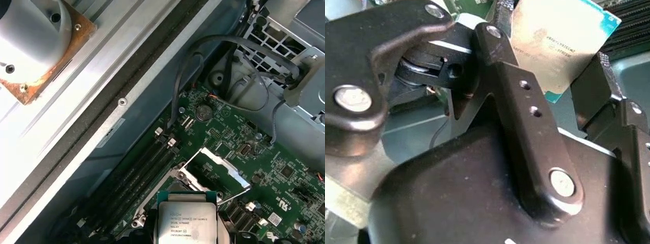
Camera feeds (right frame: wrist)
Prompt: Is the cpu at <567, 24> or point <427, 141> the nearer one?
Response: cpu at <567, 24>

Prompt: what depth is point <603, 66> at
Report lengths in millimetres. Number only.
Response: 128

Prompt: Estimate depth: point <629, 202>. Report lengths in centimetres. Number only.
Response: 6.8

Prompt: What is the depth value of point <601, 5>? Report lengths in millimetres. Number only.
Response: 222

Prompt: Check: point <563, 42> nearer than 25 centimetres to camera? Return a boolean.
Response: True

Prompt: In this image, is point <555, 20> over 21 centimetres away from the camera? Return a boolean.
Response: False

